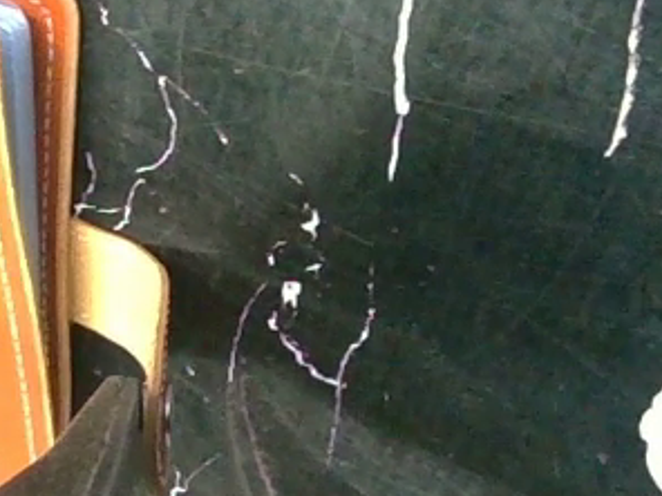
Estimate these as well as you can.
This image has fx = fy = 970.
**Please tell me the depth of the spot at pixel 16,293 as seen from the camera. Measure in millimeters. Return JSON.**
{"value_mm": 156}

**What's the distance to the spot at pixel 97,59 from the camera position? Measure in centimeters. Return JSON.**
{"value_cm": 15.4}

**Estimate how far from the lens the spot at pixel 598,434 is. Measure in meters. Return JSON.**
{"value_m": 0.146}

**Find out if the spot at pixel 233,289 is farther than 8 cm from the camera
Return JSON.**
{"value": true}

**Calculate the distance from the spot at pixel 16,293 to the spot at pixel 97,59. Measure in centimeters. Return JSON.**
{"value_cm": 4.1}

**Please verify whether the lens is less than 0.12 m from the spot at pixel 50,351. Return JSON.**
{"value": false}

